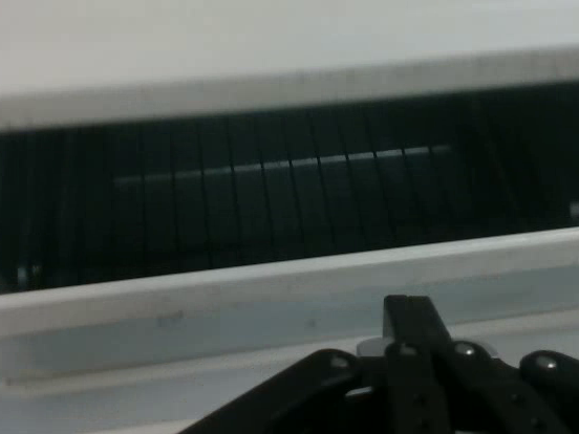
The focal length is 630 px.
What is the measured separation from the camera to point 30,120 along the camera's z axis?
211 millimetres

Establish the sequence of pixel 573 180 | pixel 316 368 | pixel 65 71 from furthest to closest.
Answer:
pixel 573 180 > pixel 65 71 > pixel 316 368

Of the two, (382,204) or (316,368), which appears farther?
(382,204)

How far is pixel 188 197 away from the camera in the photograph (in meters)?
0.513

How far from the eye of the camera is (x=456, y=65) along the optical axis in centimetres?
21.6

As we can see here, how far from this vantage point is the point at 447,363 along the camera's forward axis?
0.132 meters

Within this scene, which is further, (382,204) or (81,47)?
(382,204)

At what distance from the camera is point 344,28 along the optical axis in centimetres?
21.7

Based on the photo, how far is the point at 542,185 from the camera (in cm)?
46.2

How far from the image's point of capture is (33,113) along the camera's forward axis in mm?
209

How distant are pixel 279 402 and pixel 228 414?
10mm

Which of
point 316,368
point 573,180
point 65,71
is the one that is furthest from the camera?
point 573,180

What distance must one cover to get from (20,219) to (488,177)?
0.358 m

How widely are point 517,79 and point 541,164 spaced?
25.8 centimetres

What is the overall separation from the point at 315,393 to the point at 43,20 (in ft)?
0.537

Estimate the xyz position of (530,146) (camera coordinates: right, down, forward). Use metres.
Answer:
(0.179, -0.053, 0.471)

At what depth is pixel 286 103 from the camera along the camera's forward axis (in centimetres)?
21.7

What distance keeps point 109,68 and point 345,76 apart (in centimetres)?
7.7

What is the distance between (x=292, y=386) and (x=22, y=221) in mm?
381

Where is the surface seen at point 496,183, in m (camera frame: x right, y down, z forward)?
(0.168, -0.027, 0.513)

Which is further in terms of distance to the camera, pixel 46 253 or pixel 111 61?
pixel 46 253

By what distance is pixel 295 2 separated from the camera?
0.730 ft

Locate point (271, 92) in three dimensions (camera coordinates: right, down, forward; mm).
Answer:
(-6, -42, 213)
